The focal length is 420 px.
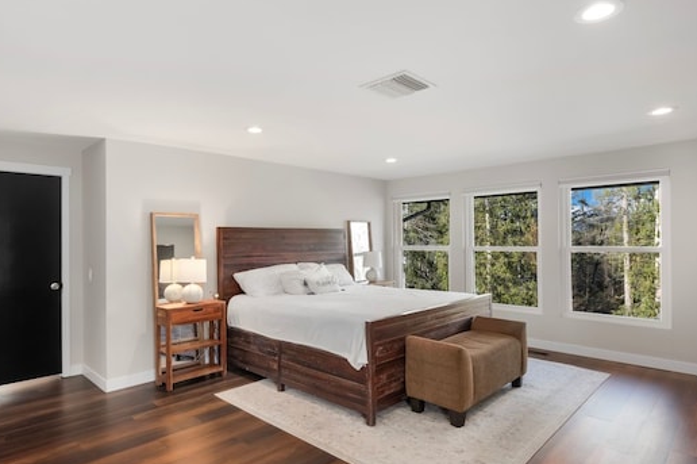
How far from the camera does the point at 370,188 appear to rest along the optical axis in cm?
676

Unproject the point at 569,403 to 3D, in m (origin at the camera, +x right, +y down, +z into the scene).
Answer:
(1.83, 1.43, 3.55)

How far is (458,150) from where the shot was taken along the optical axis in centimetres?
476

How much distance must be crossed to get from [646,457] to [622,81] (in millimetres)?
2368

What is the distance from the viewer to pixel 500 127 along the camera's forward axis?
12.5ft

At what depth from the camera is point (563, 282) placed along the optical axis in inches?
206

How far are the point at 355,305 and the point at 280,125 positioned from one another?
174cm

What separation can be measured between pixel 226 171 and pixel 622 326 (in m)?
4.80

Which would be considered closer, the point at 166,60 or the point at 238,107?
the point at 166,60

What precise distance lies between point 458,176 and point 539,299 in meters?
1.99

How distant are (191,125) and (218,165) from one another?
3.98ft

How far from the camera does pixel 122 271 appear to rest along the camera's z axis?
3.91 metres

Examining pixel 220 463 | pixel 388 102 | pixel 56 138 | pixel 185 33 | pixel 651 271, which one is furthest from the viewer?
pixel 651 271

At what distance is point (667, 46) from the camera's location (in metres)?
2.26

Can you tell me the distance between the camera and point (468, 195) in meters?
6.05

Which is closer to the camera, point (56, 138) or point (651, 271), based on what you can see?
point (56, 138)

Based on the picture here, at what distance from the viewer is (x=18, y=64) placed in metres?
2.23

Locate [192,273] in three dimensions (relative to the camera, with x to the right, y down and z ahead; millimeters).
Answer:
(-1534, 411, 4016)

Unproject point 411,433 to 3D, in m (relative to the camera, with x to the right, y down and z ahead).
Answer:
(0.44, 1.44, 2.99)

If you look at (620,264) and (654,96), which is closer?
(654,96)

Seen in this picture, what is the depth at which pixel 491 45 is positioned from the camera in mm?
2192

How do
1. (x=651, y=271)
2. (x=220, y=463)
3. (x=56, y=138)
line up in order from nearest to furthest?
(x=220, y=463) → (x=56, y=138) → (x=651, y=271)

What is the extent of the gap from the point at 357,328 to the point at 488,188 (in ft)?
11.4
